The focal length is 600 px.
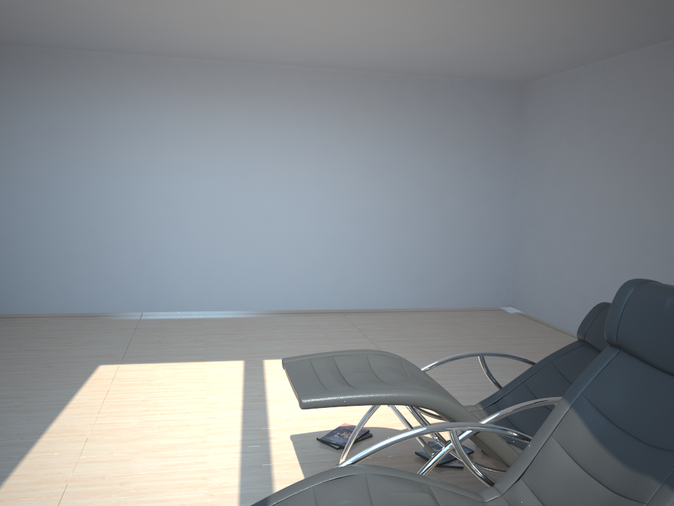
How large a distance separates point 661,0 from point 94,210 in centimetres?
573

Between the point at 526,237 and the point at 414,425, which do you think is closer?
the point at 414,425

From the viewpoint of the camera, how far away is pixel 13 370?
489cm

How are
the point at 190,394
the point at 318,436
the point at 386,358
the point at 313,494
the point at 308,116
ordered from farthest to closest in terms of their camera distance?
the point at 308,116 → the point at 190,394 → the point at 318,436 → the point at 386,358 → the point at 313,494

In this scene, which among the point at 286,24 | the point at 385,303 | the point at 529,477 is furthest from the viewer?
the point at 385,303

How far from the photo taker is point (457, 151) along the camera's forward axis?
24.9 feet

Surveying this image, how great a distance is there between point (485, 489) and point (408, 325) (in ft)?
15.1

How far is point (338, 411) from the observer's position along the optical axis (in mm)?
4247

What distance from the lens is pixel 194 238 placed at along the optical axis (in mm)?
7023

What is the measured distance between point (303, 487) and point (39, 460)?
199cm

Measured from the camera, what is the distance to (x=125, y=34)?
5.73 meters

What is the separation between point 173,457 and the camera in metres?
3.46

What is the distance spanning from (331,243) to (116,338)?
2.73m

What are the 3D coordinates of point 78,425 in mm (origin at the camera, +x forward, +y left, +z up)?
(3852, 1654, -1107)

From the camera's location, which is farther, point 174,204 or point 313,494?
point 174,204

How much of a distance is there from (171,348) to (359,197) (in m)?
2.97

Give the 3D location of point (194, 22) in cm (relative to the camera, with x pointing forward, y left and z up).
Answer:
(521, 123, 199)

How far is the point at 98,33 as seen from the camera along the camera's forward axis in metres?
5.71

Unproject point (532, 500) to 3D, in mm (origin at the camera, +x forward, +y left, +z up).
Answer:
(2233, -721, -913)

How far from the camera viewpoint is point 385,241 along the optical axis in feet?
24.7

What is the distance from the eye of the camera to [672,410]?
2.02m

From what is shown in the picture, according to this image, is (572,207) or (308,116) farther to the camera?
(308,116)

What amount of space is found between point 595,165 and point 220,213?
4148 mm
